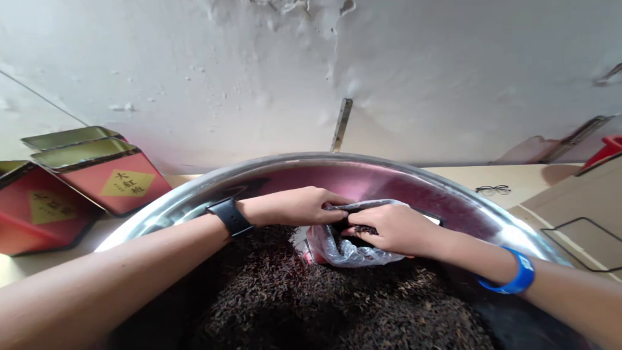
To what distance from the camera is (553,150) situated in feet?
2.834

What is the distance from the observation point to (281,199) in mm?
234

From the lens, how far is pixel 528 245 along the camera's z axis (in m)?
0.253

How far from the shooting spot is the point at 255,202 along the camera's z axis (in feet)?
0.733

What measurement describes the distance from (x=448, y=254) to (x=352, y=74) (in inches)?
21.48

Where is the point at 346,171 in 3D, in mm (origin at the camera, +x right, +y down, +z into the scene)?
(85, -12, 460)

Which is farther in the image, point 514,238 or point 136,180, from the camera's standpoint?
point 136,180

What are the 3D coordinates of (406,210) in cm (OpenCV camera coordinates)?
(12.4, 6.1, 23.7)

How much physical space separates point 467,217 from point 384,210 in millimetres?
242

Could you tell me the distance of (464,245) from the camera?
0.196m

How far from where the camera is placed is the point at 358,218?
0.244m

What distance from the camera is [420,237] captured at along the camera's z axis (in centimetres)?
20.2

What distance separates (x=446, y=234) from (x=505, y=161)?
106.4 centimetres

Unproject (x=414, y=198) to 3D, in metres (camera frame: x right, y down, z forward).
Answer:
(0.239, 0.070, 0.424)

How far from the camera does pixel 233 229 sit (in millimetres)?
194

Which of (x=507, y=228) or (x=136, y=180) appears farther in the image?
(x=136, y=180)

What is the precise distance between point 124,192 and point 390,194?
0.599 m

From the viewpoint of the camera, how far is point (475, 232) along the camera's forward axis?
0.330 m

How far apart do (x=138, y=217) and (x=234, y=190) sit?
6.01 inches

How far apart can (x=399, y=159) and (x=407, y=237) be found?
2.090ft
